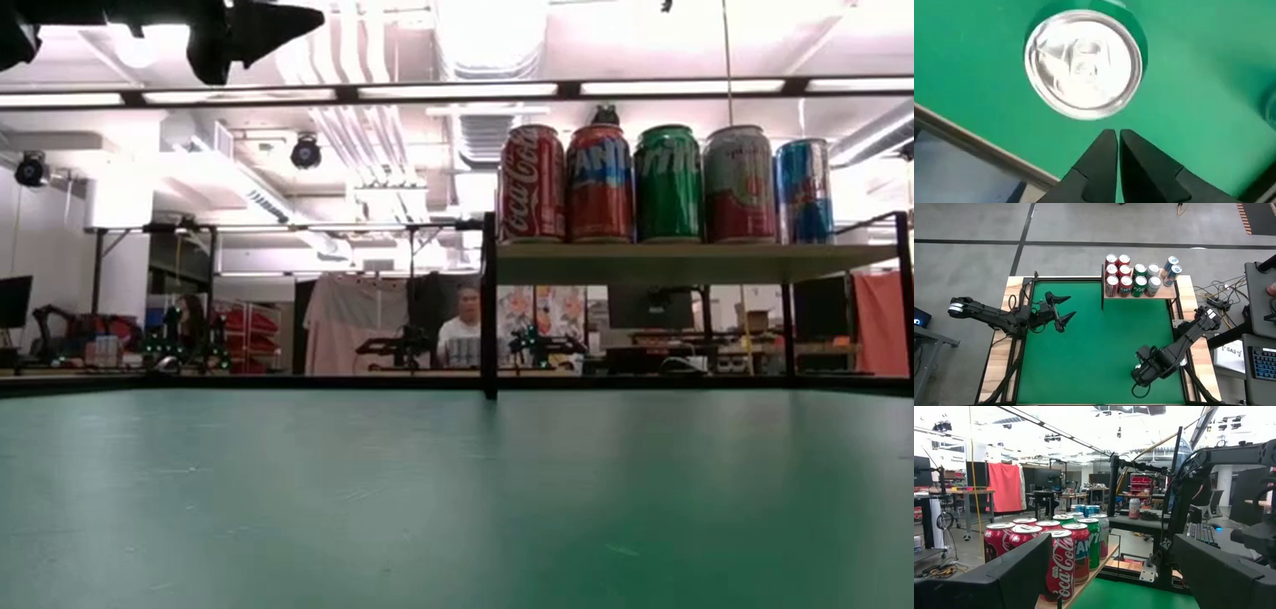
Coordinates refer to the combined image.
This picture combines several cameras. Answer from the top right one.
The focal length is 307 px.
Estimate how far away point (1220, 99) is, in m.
0.284
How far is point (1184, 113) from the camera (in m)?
0.291
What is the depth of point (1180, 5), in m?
0.254
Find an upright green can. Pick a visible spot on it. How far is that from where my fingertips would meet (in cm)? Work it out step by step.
Where the fingertips would meet: at (1123, 144), depth ≈ 10.9 cm
Upright green can: at (1083, 65), depth ≈ 14.5 cm
Ahead = object depth - fingertip depth = 14.5 - 10.9 = 3.6 cm
Right of the fingertips ≈ -1.6 cm
Down from the fingertips ≈ -3.2 cm
Total distance = √(ahead² + right² + down²) = √(3.6² + (-1.6)² + (-3.2)²) = 5.1 cm
